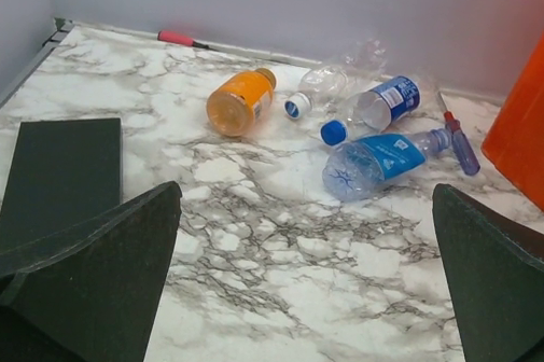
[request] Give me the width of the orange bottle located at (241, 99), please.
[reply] 5.9 cm
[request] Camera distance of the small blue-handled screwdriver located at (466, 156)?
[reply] 59.7 cm
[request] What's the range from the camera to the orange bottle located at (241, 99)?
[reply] 50.5 cm
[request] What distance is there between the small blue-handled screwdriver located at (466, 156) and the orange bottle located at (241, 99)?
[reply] 32.2 cm
